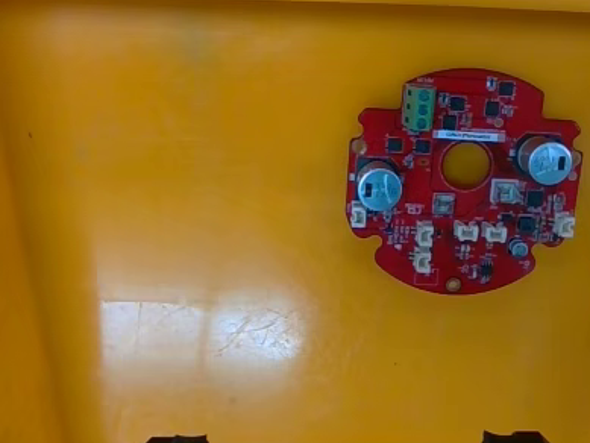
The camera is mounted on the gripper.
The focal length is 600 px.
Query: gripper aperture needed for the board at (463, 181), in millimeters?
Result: 90
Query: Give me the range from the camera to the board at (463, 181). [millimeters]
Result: 234
